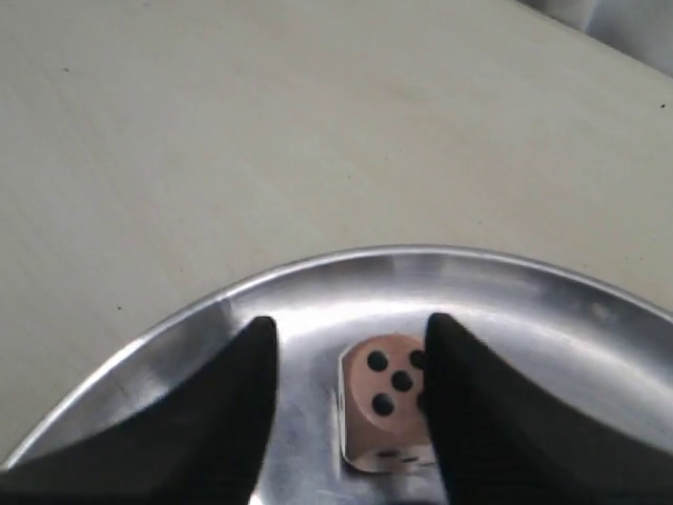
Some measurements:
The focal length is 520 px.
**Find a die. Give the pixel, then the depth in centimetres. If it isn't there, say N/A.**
(387, 404), 11.9 centimeters

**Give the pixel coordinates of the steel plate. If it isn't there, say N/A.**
(315, 283)

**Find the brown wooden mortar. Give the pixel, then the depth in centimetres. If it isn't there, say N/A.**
N/A

